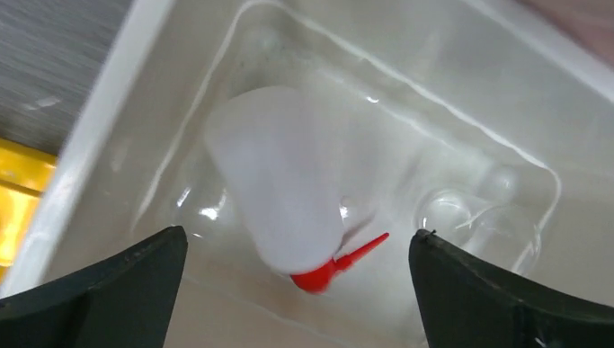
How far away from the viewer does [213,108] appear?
265 millimetres

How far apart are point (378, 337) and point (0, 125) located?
0.32m

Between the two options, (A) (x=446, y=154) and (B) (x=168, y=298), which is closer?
(B) (x=168, y=298)

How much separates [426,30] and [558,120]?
91 millimetres

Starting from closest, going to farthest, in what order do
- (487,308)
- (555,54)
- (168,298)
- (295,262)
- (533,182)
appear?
1. (487,308)
2. (168,298)
3. (555,54)
4. (295,262)
5. (533,182)

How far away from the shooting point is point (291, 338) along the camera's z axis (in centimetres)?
24.6

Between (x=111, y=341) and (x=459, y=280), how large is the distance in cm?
8.8

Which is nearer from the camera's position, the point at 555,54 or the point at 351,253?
the point at 555,54

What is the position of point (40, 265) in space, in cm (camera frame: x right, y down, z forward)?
(-9.7, 3.3, 13.7)

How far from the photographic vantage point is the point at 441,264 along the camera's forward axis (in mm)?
114

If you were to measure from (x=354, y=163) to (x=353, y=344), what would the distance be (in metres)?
0.14

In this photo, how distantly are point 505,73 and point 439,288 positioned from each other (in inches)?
4.98

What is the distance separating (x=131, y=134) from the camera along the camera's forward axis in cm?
16.3

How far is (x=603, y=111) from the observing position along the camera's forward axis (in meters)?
0.18

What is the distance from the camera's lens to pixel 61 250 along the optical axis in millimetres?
145

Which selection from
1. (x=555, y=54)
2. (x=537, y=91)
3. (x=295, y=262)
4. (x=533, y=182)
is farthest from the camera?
(x=533, y=182)

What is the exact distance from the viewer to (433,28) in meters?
0.18

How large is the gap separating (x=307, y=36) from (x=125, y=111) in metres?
0.15

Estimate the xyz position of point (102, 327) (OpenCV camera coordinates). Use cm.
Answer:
(-4.7, 3.5, 8.6)

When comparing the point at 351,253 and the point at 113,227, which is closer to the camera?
the point at 113,227

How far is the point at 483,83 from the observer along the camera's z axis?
0.21 metres

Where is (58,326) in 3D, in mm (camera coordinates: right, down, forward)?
(-47, 29, 71)

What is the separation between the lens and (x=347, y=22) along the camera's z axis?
0.22 meters
